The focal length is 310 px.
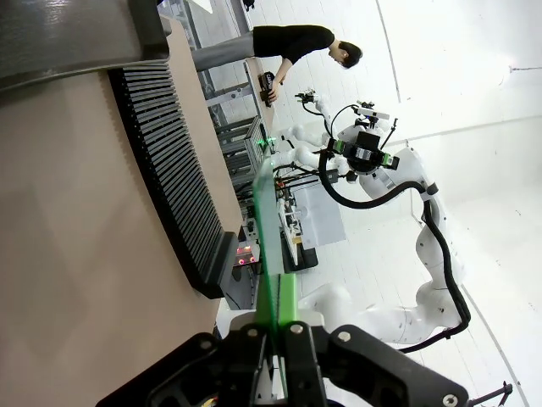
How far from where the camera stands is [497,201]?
412.3 cm

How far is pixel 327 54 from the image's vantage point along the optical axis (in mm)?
3644

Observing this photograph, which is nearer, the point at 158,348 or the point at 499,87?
the point at 158,348

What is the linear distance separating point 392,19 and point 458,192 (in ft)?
9.460

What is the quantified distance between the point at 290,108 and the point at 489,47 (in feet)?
10.511

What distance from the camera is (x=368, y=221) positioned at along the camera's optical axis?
187.24 inches

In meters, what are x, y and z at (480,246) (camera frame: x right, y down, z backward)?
(2.833, 0.518, -3.451)

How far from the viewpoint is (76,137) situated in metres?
0.278

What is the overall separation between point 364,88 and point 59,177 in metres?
4.163

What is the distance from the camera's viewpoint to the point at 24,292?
17.8 centimetres

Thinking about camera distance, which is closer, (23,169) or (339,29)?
(23,169)

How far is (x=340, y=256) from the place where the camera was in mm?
4241

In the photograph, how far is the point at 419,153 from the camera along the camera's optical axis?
4.142 m

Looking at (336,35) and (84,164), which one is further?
(336,35)

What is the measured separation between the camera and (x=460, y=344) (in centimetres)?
239.5

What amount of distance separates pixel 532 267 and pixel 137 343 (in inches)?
167.97

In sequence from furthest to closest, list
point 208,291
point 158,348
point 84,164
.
point 208,291, point 158,348, point 84,164

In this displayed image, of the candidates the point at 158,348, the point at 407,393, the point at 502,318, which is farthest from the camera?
the point at 502,318

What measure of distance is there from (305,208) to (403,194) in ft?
8.718

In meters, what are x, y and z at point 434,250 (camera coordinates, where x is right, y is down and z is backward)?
(0.440, 0.114, -0.739)

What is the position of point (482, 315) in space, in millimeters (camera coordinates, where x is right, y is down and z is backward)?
(2240, 1142, -2565)

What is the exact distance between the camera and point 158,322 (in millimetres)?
364

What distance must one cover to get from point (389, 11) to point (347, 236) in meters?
3.350
